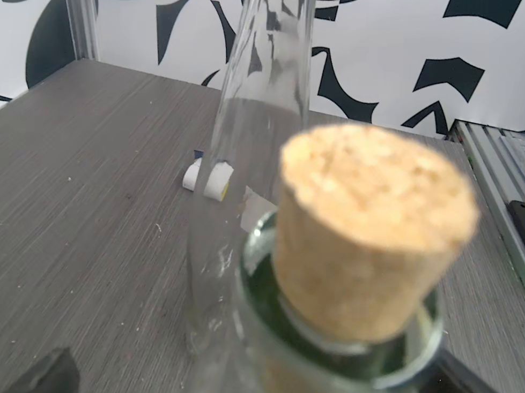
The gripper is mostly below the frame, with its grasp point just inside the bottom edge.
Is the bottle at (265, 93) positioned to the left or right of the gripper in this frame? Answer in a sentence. The bottle at (265, 93) lies to the gripper's right.
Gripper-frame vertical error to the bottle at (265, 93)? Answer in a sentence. The gripper should go 4.2 centimeters up.
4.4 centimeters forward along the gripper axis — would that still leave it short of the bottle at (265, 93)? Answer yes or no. Yes
